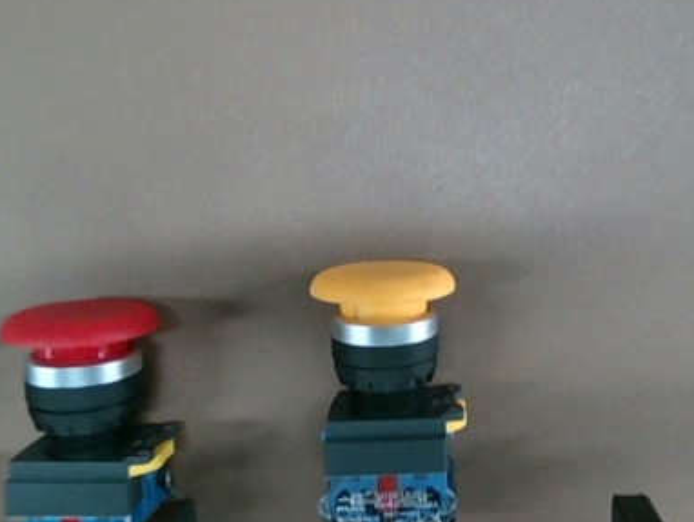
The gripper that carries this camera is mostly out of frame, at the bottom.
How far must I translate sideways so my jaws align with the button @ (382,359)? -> left: 0.8 centimeters
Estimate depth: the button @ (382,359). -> 19.1 centimeters
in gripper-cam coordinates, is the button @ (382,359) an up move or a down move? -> up
